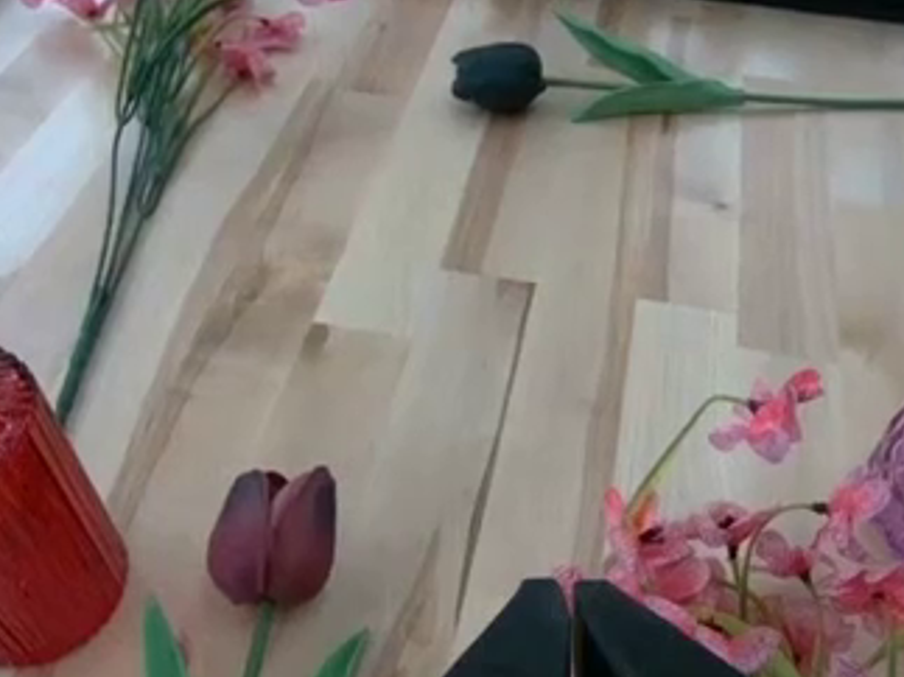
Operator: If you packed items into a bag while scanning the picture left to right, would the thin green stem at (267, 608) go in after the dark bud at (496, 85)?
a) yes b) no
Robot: b
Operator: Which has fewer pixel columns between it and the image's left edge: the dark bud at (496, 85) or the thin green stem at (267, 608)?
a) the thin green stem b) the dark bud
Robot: a
